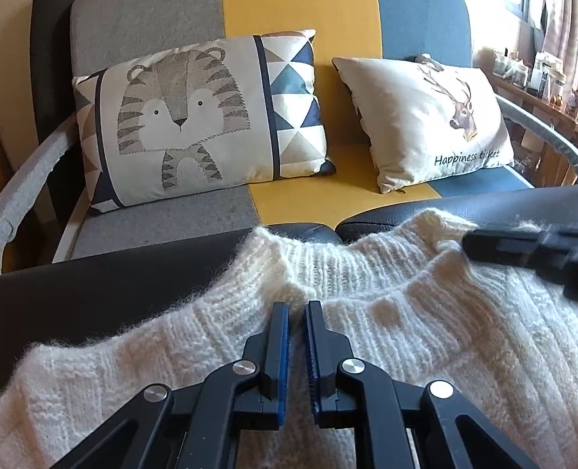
Estimate the real-world distance between the point at (417, 252) and the point at (149, 264). Answer: 16.3 cm
Estimate the real-world distance between the point at (448, 142) and the point at (276, 255). Answer: 58.0 cm
Estimate the real-world distance between the point at (145, 191) and the point at (516, 161). Answer: 133.2 cm
Work out how far the point at (448, 142) is from the camera's viewpoint. Answer: 53.8 cm
